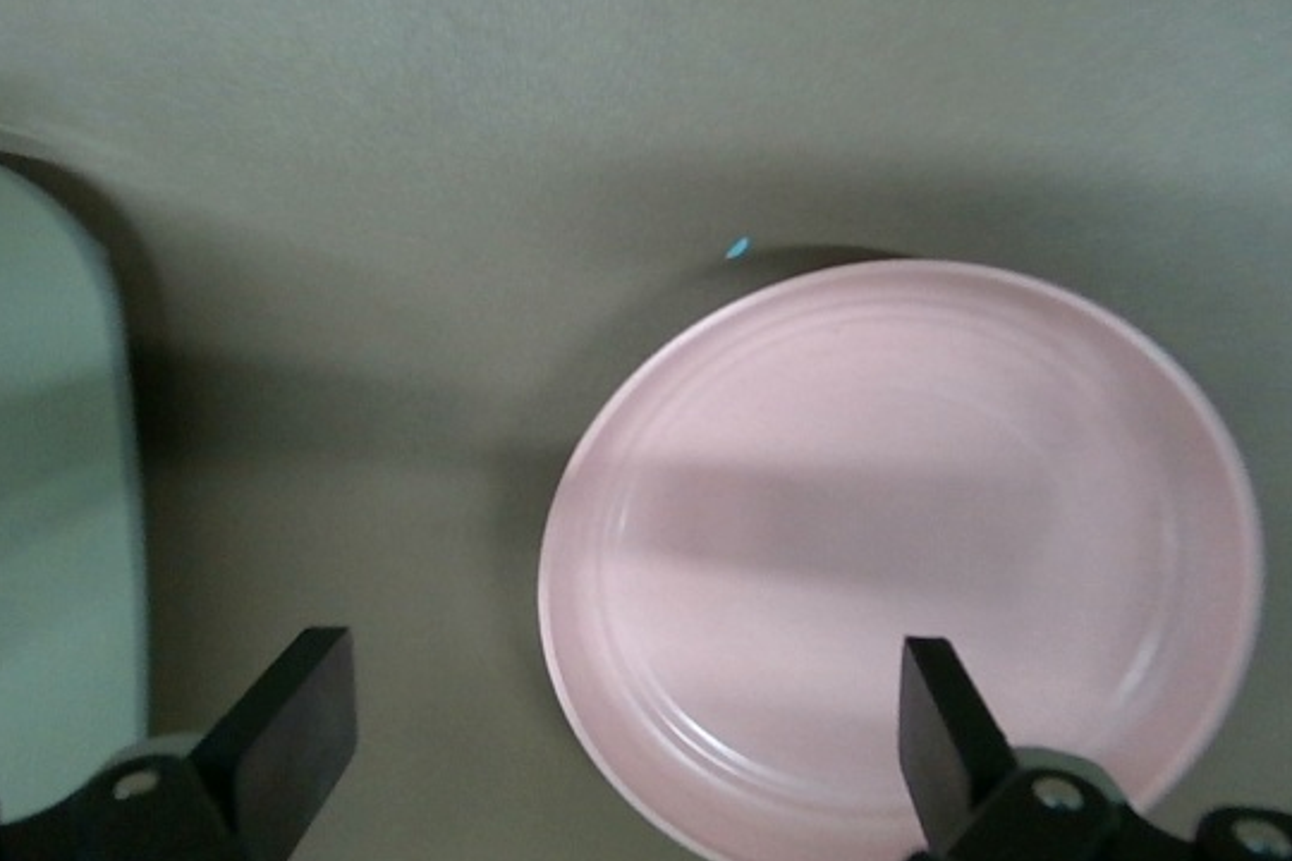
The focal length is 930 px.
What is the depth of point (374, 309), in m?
0.266
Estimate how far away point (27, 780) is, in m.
0.230
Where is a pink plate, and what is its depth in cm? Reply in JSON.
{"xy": [879, 455], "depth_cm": 27.0}
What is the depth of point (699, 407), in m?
0.264
